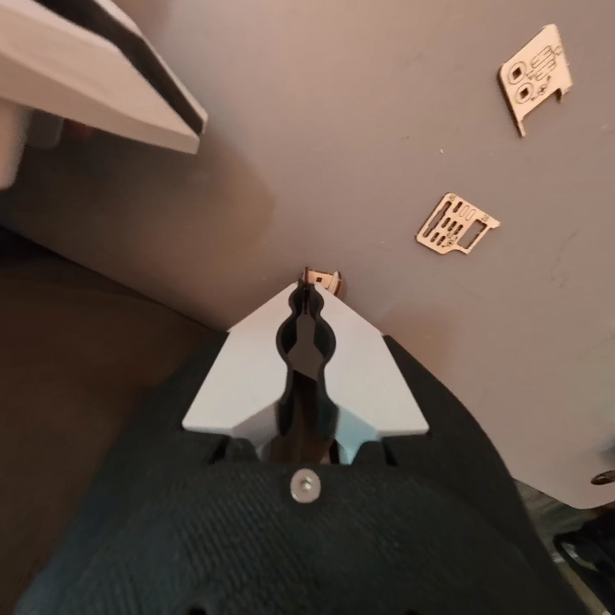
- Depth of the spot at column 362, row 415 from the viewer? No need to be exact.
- About 67 mm.
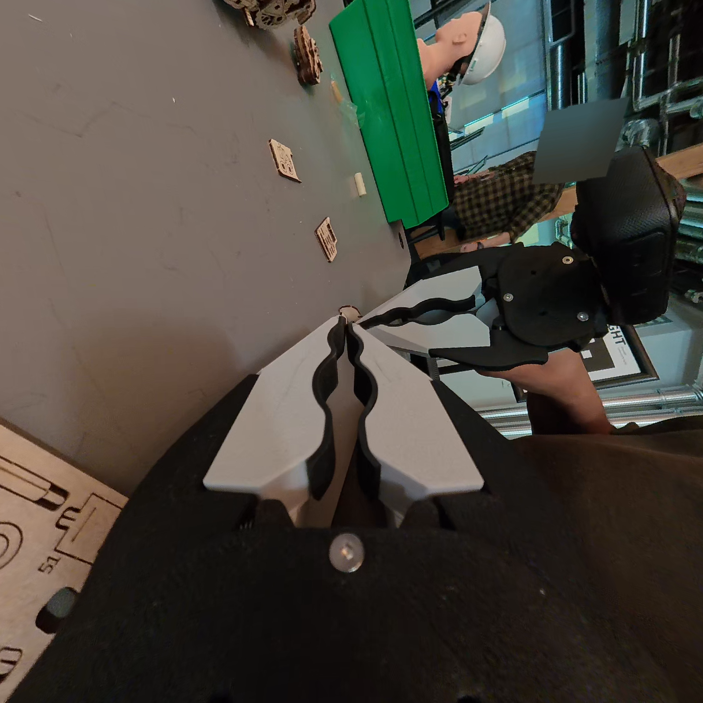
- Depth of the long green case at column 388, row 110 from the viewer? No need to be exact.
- About 425 mm.
